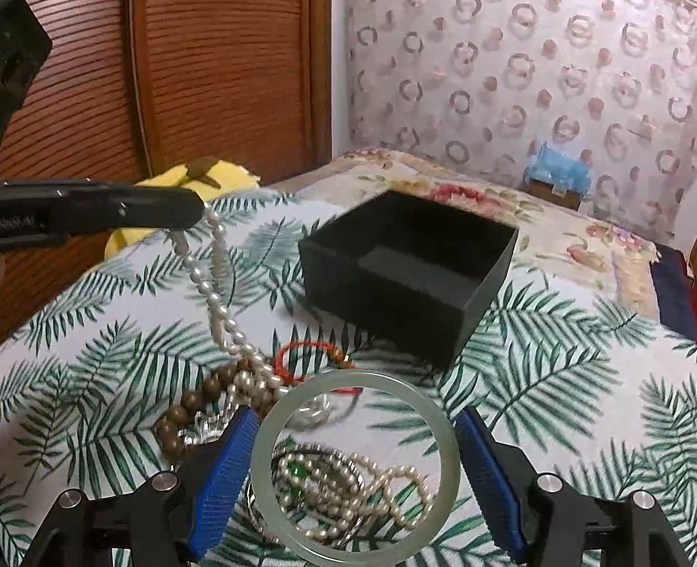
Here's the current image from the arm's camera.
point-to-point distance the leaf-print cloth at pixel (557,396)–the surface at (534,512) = 171 mm.
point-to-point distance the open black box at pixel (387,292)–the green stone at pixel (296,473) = 120 mm.
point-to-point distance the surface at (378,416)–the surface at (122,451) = 168 mm.
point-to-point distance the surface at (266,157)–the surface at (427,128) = 1218 mm.
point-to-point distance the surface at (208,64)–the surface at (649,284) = 1499 mm.
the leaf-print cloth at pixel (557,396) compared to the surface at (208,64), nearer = The leaf-print cloth at pixel (557,396).
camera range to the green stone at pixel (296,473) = 157 mm.
